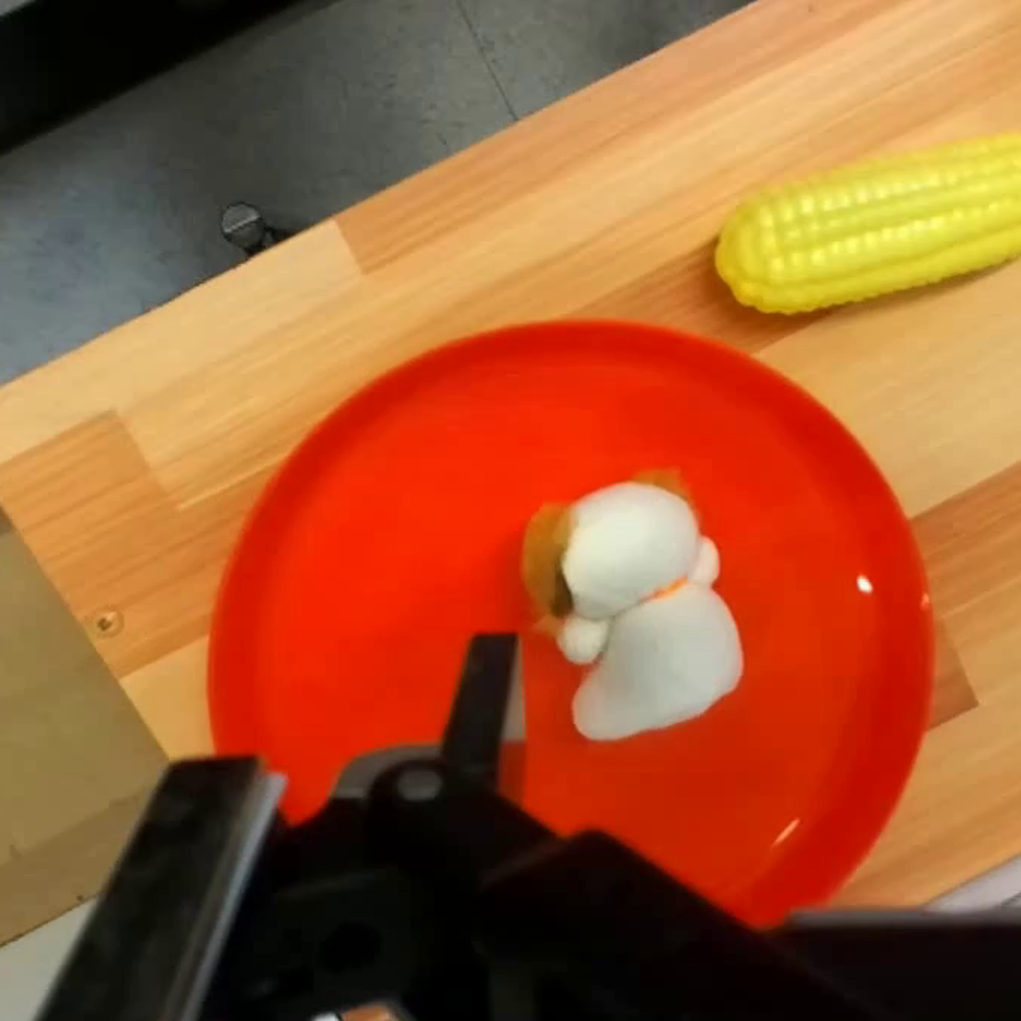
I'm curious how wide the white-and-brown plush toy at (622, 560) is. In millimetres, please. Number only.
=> 41
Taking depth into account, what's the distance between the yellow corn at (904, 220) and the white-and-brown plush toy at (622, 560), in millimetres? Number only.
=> 105
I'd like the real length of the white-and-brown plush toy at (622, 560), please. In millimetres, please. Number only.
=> 59
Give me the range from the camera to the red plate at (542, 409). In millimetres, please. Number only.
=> 282
